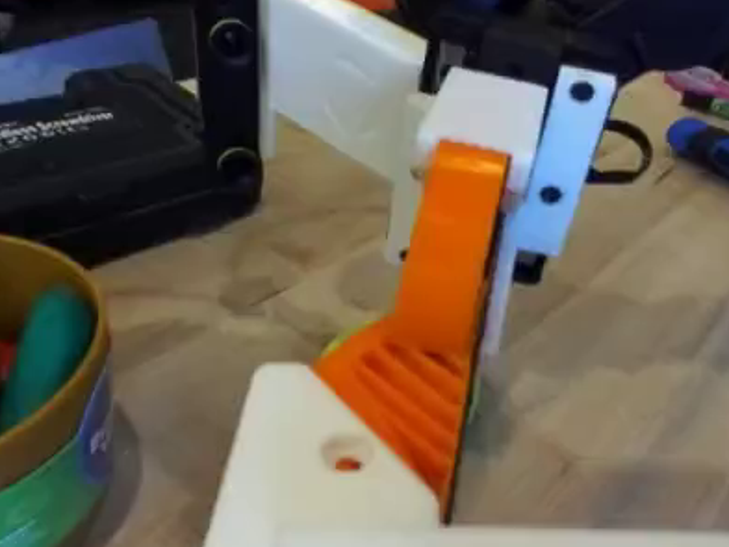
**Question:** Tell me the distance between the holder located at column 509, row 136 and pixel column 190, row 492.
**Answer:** ~23.1 cm

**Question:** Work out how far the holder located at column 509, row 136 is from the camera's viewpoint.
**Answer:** ~18.2 cm

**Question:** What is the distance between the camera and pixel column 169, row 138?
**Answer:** ~47.1 cm

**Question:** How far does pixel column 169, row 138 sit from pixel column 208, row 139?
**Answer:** ~14.5 cm

